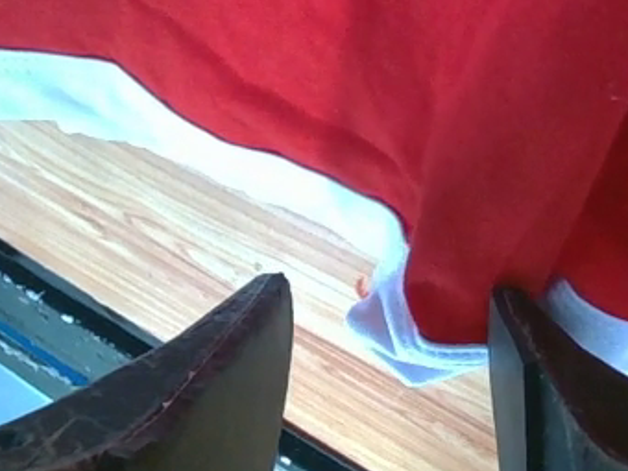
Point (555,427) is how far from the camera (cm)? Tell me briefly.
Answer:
Point (555,427) is at a depth of 7.6 centimetres.
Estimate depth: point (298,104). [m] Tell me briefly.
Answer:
From where the picture was taken, point (298,104) is about 0.154 metres away.
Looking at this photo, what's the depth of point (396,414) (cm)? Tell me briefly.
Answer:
Point (396,414) has a depth from the camera of 24.7 centimetres.
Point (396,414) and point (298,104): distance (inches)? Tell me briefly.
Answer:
Point (396,414) and point (298,104) sit about 5.0 inches from each other.
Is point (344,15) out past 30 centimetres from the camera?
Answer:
No.
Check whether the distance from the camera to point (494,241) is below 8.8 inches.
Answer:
Yes.
